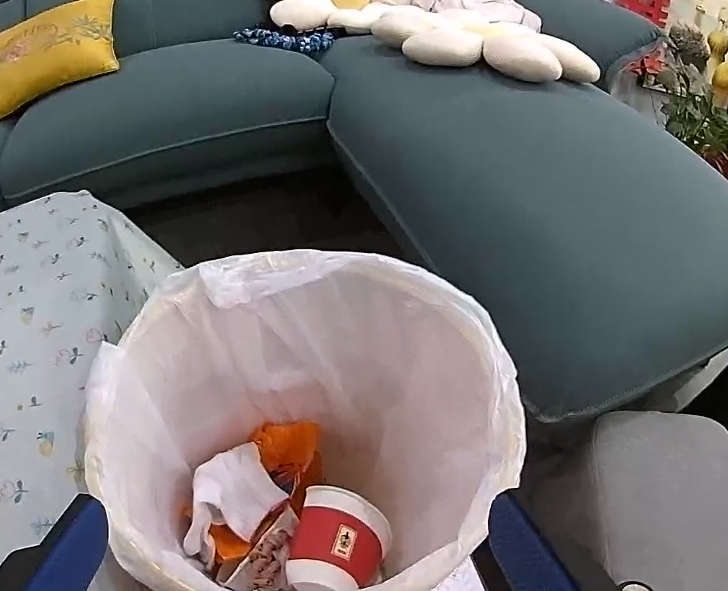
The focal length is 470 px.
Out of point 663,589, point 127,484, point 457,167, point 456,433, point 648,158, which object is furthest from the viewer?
point 648,158

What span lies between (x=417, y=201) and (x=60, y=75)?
33.09 inches

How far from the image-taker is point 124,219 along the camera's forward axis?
18.67 inches

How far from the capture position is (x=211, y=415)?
1.227ft

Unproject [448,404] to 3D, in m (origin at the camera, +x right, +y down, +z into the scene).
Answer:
(0.062, 0.077, 0.333)

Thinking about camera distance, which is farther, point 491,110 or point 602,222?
point 491,110

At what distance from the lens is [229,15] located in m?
1.160

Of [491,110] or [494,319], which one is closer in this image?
[494,319]

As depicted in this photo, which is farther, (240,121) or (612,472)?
(240,121)

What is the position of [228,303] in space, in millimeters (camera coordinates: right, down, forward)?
(-94, 5, 322)

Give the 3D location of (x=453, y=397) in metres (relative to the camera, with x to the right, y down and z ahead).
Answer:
(0.064, 0.071, 0.327)

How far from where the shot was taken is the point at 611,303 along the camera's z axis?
1.546ft

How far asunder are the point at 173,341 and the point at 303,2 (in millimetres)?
1225

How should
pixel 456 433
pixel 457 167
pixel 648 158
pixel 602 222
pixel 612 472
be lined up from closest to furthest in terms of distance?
pixel 456 433 < pixel 612 472 < pixel 602 222 < pixel 457 167 < pixel 648 158

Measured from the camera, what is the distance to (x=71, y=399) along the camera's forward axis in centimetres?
26.6

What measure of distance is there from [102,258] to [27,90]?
0.799 m

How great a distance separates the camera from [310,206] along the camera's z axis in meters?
1.229

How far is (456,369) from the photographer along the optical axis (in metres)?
0.319

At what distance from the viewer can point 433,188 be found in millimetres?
628

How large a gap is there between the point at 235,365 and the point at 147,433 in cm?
9.3

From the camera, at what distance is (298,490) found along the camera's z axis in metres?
0.381

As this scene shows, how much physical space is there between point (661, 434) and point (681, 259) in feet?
0.746

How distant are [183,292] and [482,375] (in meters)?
0.203
